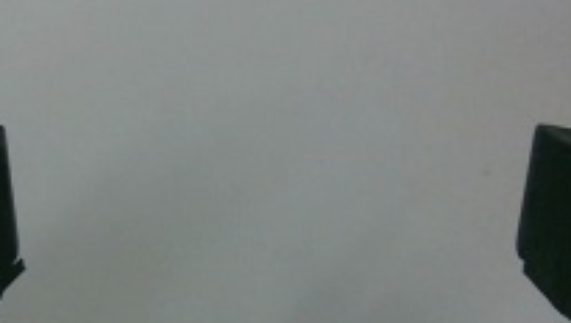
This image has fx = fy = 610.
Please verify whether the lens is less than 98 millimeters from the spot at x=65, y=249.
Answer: No.
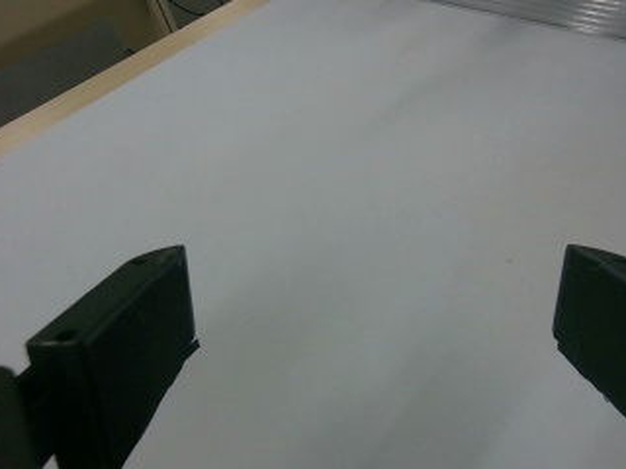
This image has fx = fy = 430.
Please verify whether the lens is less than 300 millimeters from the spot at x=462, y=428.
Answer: Yes.
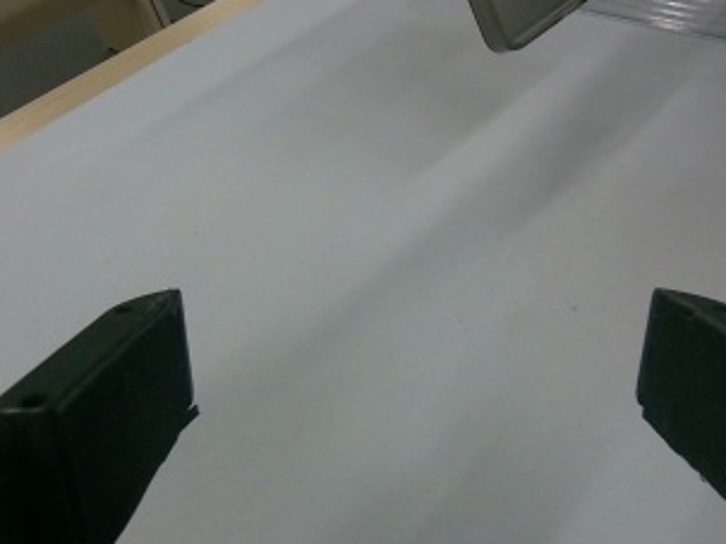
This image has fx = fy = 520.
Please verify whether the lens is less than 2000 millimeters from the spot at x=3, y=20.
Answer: Yes.
